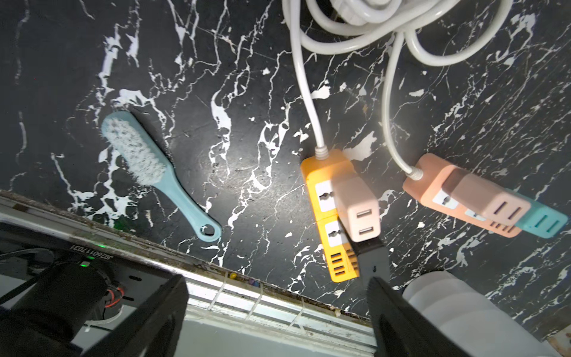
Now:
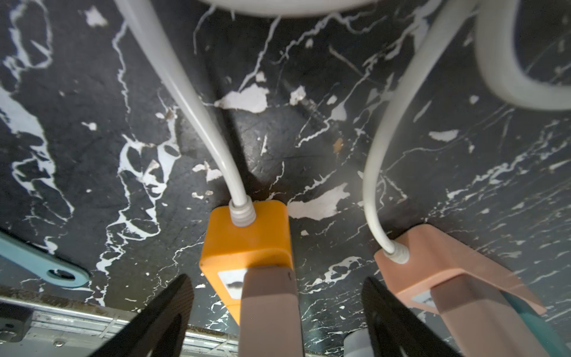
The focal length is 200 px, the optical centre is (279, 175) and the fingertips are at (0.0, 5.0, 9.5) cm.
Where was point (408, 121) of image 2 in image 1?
[396, 89]
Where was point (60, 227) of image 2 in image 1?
[218, 188]
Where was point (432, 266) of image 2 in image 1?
[436, 170]
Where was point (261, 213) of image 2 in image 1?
[331, 153]
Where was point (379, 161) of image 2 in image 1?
[388, 113]
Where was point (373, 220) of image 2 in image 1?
[394, 152]
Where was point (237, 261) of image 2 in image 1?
[325, 174]
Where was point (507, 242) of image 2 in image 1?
[491, 161]
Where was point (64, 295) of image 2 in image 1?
[200, 255]
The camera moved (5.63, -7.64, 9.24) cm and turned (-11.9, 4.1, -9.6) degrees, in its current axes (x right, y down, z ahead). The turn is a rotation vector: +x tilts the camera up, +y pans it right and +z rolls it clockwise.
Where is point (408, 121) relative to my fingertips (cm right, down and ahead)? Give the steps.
Same point in image 1: (396, 89)
Lens distortion: small, but non-square pixels can throw off triangulation
Depth ≈ 9.6 cm
Right of the camera ≈ 6.2 cm
Down from the camera ≈ -2.4 cm
From the fingertips = (right, down, depth) − fingertips = (6.2, -2.4, 9.6) − (0.0, 5.0, 9.5) = (6.2, -7.4, 0.1) cm
Would closing now pinch that exact spot? no
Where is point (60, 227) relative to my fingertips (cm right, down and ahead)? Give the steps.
Same point in image 1: (218, 188)
Lens distortion: small
With the camera's turn undone = (218, 188) rotated by (11.9, -4.1, 9.6) degrees = (203, 134)
Disparity in x = 203 − 60 = 143 px
Pixels from centre = 203 − 279 = -76 px
Depth = (focal length × move right − pixels from centre × move ahead) ÷ disparity = (200 × 5.63 − (-76) × 9.24) ÷ 143 = (1126 − (-702.24)) ÷ 143 = 1828.24 ÷ 143 = 12.8 cm
Right of the camera ≈ -14.1 cm
Down from the camera ≈ 3.1 cm
From the fingertips = (right, down, depth) − fingertips = (-14.1, 3.1, 12.8) − (0.0, 5.0, 9.5) = (-14.1, -1.9, 3.3) cm
Would closing now pinch that exact spot? no
